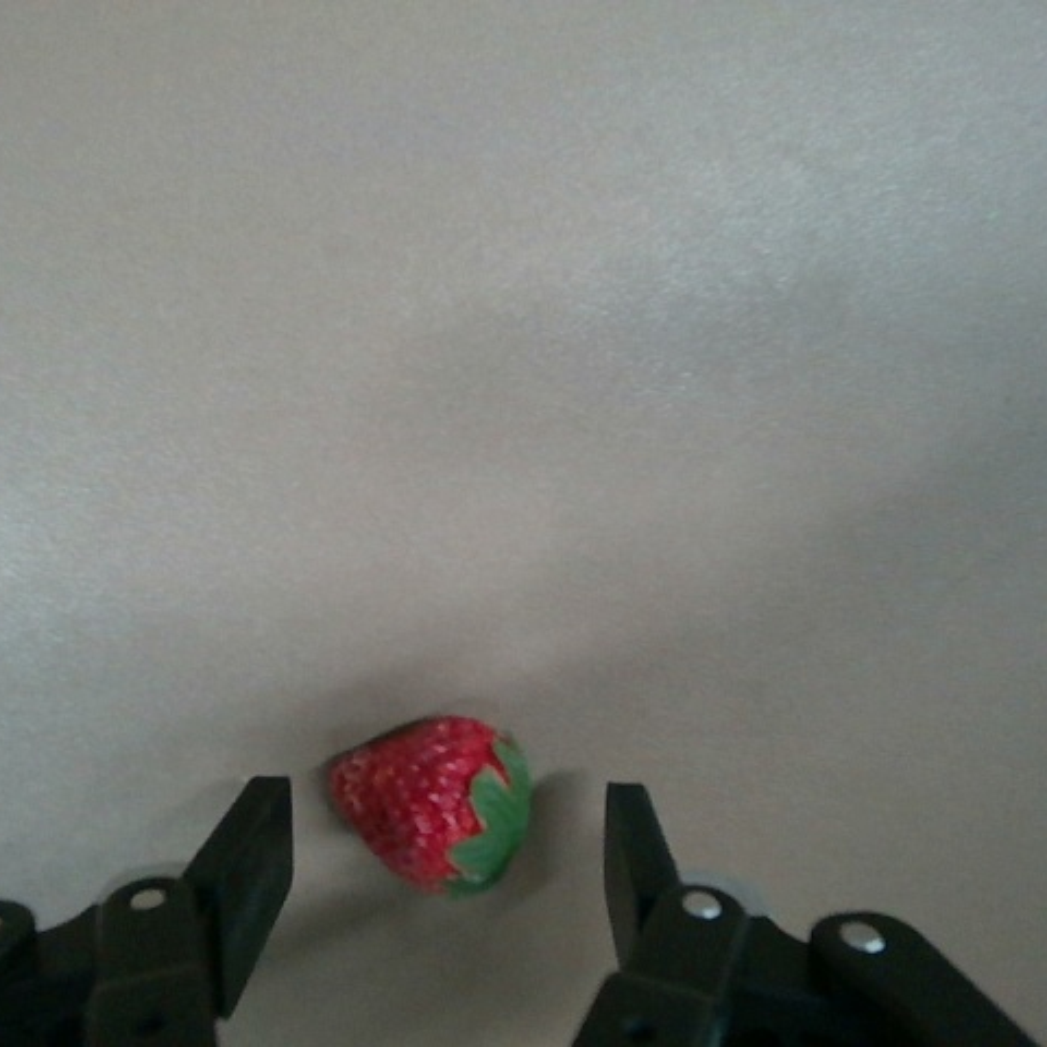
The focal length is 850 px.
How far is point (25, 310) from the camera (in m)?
0.15
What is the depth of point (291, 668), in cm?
16.3
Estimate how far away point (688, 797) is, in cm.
17.2
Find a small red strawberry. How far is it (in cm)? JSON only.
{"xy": [432, 795], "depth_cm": 14.6}
